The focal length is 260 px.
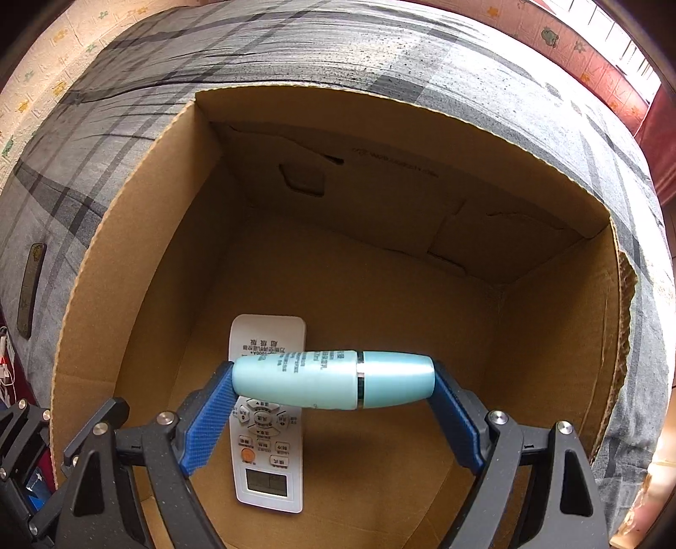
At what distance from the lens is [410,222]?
0.473ft

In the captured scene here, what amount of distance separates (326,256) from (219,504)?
0.211 m

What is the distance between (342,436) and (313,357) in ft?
0.264

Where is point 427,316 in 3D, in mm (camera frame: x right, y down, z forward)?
(63, 15, 166)

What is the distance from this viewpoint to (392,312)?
0.168m

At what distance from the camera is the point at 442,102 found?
0.724ft

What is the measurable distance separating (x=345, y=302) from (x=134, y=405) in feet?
0.520

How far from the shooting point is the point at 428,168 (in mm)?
101

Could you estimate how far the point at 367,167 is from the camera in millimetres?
116

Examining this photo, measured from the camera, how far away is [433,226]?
139 millimetres

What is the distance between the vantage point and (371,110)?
3.32 inches

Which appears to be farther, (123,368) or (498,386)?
(498,386)

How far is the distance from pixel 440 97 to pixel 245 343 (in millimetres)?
325

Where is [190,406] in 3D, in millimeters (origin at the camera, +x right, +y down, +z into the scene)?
(-51, 41, 77)

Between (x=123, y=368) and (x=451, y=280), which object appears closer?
(x=123, y=368)

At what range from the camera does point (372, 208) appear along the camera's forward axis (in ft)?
0.481

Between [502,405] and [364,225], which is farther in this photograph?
[364,225]

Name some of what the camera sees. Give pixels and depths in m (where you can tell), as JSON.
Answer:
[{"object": "light blue bottle", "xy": [334, 380], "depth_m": 0.098}, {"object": "open cardboard box", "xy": [139, 270], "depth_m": 0.101}, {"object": "white remote control", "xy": [268, 465], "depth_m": 0.133}, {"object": "dark flat phone", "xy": [29, 287]}]
